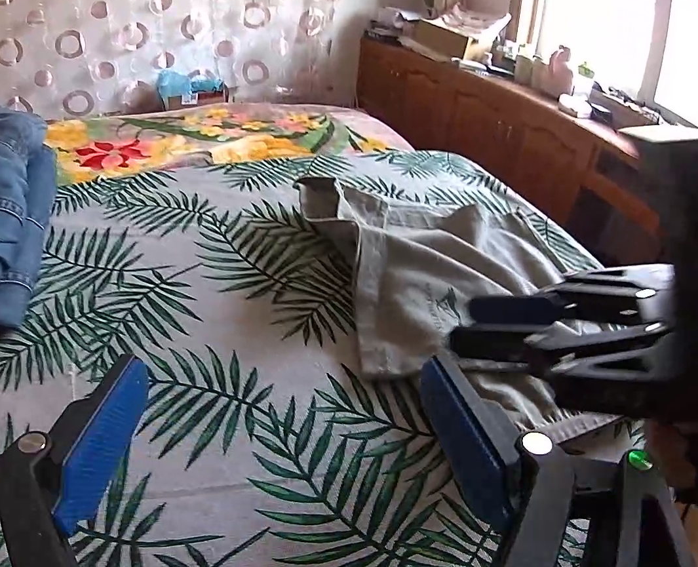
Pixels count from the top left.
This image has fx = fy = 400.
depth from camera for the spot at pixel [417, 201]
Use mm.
418 mm.
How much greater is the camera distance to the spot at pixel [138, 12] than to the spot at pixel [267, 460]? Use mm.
1172 mm.
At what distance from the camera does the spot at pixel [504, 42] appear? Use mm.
1566 mm.
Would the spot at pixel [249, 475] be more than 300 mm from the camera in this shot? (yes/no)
No.
